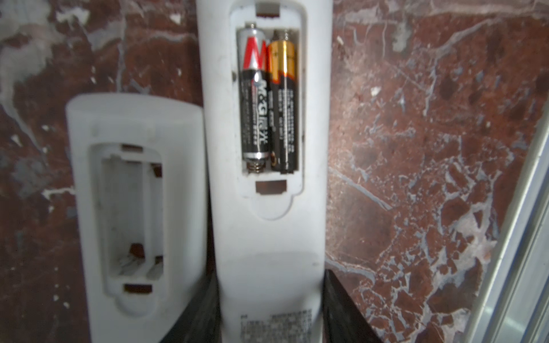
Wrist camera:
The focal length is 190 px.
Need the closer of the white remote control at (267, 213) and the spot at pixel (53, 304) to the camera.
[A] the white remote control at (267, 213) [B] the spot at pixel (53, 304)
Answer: A
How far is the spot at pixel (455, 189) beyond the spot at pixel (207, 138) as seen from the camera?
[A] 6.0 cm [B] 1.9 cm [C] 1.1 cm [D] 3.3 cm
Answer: D
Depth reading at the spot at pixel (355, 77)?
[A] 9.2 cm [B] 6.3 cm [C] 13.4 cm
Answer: A
